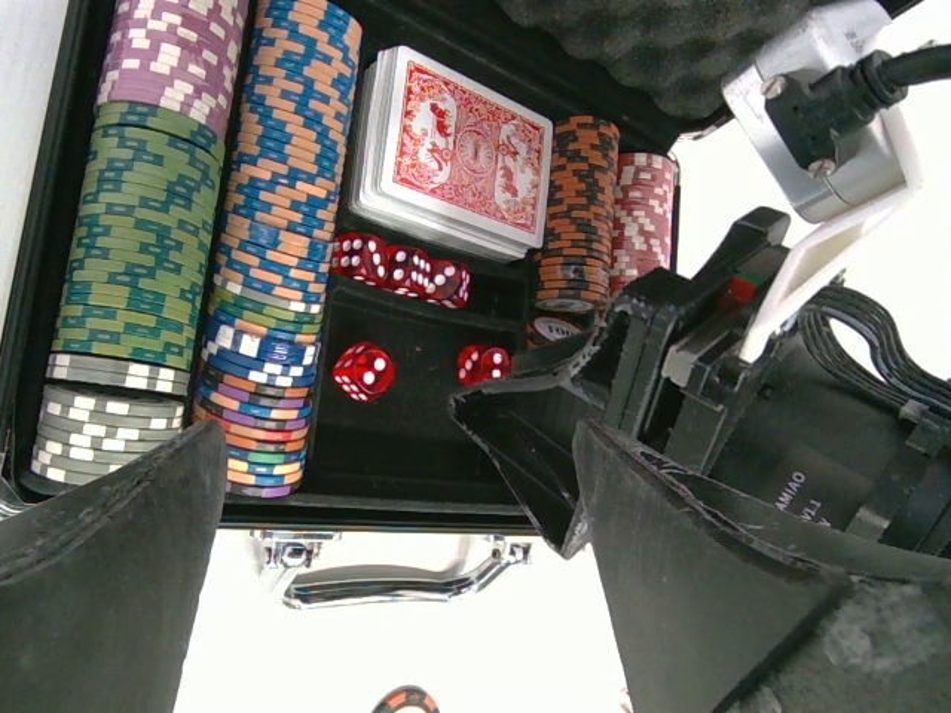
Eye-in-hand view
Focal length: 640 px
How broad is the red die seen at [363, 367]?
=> 2.2 cm
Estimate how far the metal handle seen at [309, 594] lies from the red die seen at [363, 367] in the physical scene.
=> 9.2 cm
